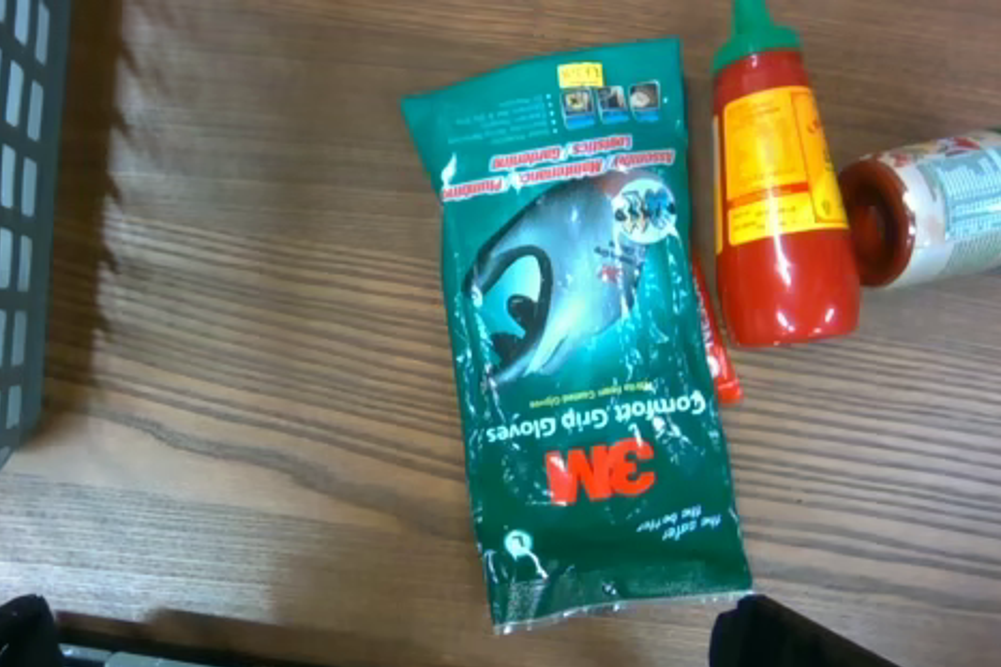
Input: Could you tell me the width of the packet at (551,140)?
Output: 12.5 cm
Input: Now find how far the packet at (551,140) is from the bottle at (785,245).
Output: 12.0 cm
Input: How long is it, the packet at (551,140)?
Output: 28.3 cm
